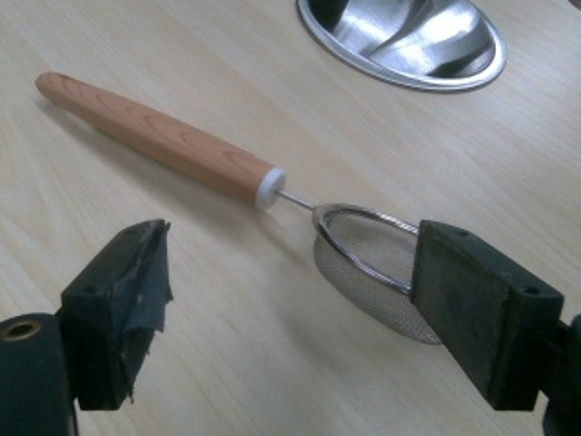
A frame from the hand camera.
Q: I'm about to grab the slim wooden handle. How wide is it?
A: 17 mm.
